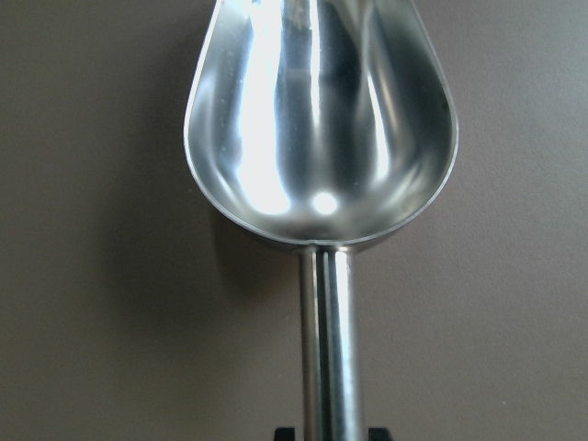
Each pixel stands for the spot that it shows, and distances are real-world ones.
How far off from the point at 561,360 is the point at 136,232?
188 millimetres

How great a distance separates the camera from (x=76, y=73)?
19.9 cm

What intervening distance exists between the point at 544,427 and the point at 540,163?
0.363 ft

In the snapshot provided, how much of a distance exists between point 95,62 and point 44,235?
8.4cm

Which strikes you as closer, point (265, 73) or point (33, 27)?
point (265, 73)

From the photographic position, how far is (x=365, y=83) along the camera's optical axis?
0.539 feet

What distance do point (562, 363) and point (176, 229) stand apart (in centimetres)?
17.2

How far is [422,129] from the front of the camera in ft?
0.498

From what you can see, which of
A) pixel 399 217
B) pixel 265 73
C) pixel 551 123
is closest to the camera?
pixel 399 217

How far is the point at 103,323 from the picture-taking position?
18.0cm

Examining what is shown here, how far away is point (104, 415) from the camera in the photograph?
17.3 cm

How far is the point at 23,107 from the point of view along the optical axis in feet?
0.643

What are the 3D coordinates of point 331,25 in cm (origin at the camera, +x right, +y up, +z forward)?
(1.5, 7.8, 17.0)

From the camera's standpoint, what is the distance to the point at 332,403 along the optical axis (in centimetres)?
10.3

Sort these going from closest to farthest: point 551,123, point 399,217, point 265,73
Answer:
point 399,217, point 265,73, point 551,123

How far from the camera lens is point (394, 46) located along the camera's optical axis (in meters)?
0.164

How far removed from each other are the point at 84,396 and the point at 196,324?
0.054m

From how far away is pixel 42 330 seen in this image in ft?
0.587

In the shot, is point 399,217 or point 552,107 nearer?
point 399,217

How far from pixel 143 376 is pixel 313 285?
10.3cm

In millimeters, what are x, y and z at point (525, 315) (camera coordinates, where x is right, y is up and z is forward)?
(98, -41, 178)

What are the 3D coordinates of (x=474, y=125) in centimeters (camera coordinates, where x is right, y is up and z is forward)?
(8.2, 4.2, 19.2)
